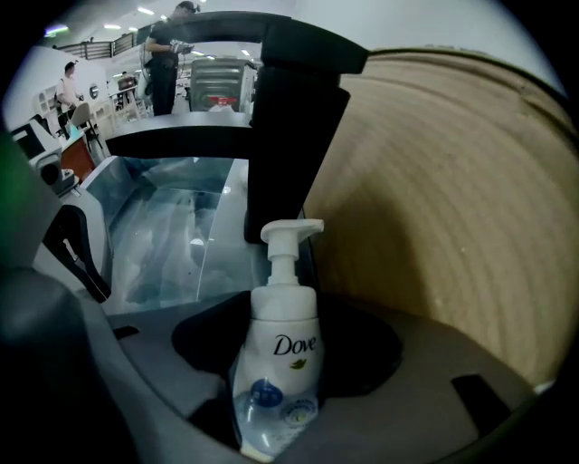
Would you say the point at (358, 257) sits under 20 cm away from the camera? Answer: yep
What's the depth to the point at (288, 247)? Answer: 9.9 cm
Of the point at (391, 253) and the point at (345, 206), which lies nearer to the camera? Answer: the point at (391, 253)
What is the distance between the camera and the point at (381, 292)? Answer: 6.9 cm
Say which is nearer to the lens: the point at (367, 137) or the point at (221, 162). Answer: the point at (367, 137)
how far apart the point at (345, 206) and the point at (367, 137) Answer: 5.6 cm
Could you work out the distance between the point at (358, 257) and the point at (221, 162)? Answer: 34.2 cm
